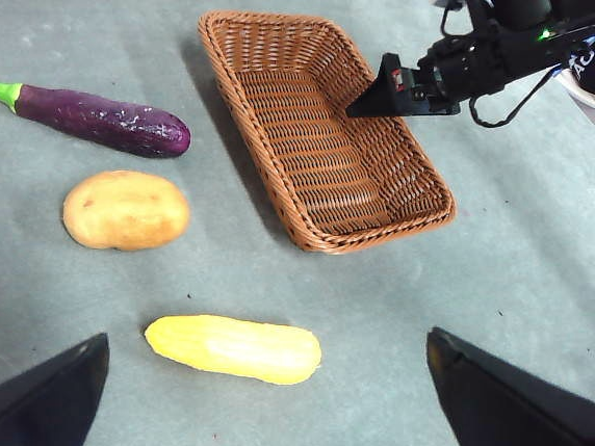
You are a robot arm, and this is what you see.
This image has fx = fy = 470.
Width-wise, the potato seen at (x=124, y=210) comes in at 6.2cm.
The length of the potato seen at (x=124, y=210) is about 9.2cm.
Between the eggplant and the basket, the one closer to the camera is the eggplant.
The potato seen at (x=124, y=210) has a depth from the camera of 35.0cm.
